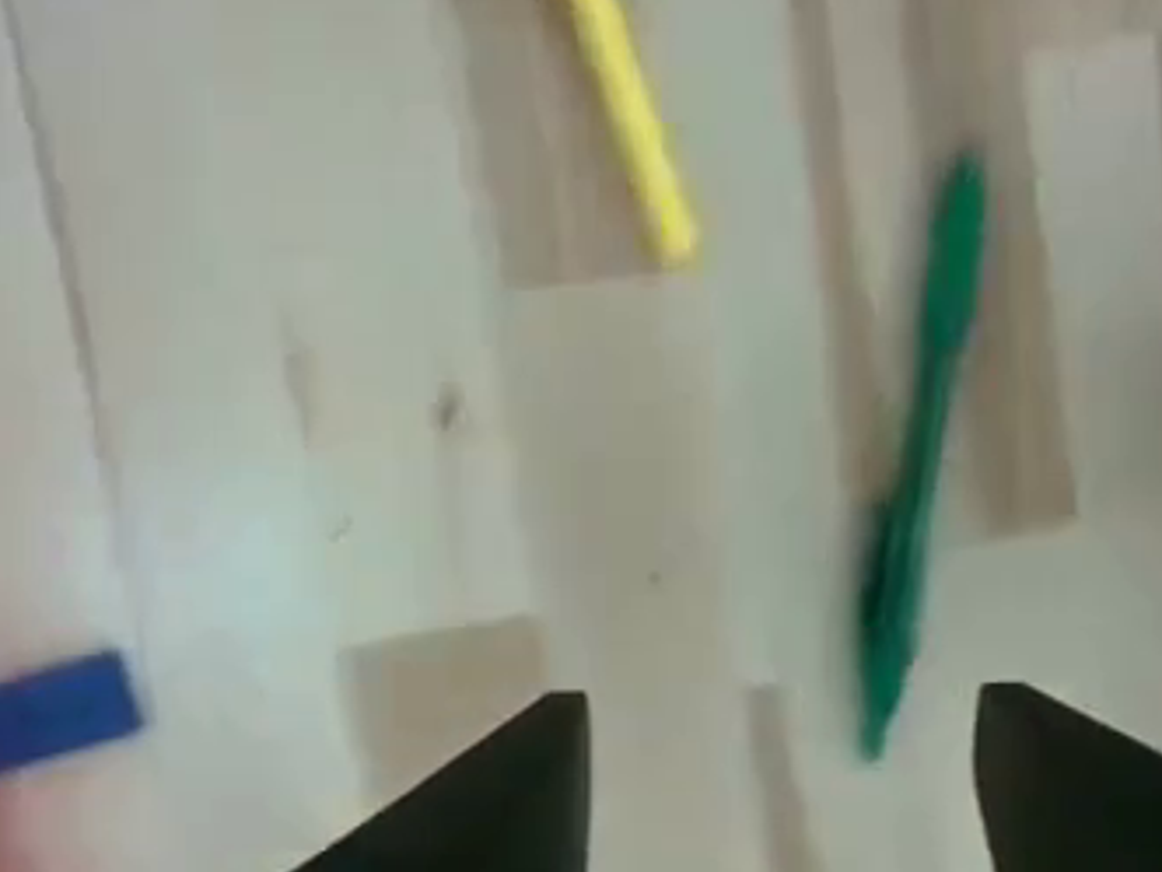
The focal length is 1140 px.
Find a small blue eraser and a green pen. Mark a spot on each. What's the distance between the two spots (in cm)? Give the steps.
Small blue eraser: at (15, 716), depth ≈ 24.9 cm
Green pen: at (918, 457), depth ≈ 25.7 cm
Gap in the image plane ≈ 20.9 cm
Depth gap = 25.7 - 24.9 = 0.8 cm
Straight-line distance = √(gap in the image plane² + depth gap²) = √(20.9² + 0.8²) = 20.9 cm
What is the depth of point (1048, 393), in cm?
26.4
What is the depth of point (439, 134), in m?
0.25
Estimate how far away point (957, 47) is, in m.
0.26
